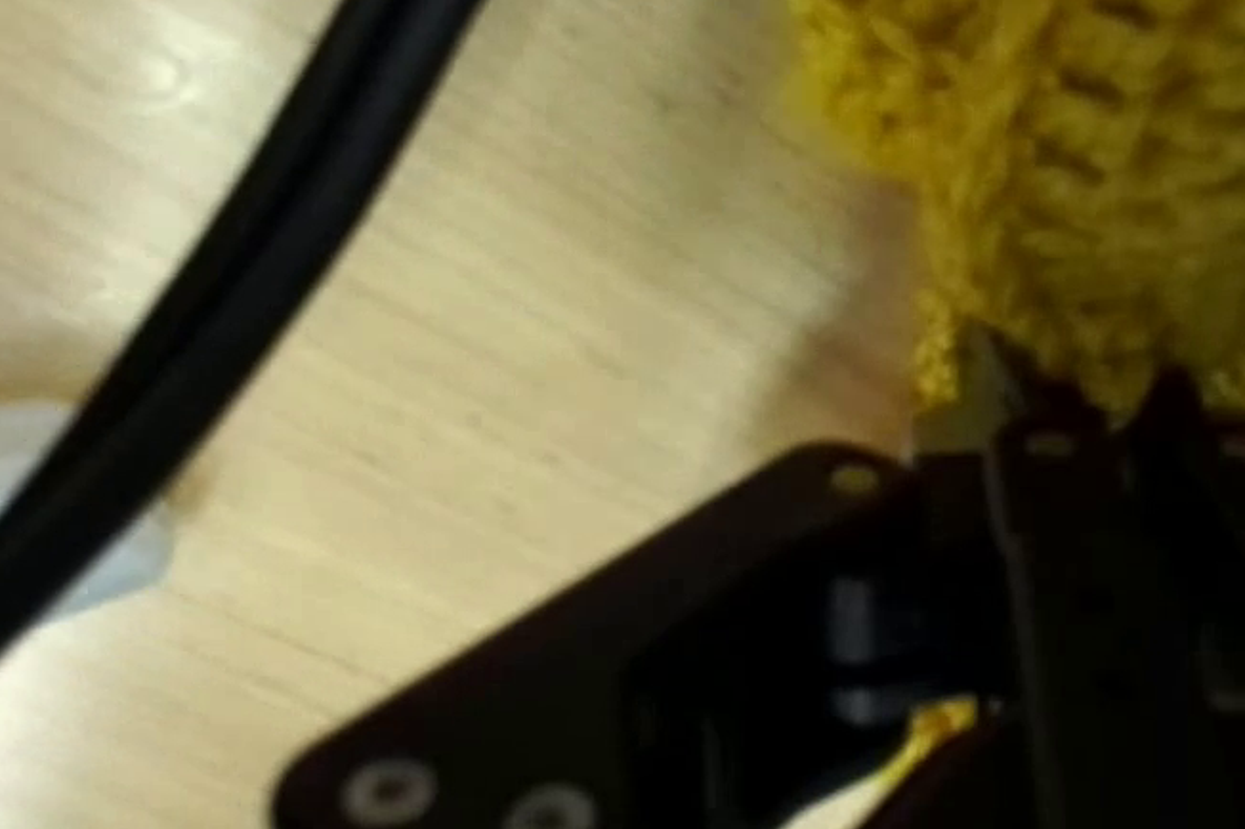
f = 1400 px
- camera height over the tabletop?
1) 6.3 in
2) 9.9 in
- 1)
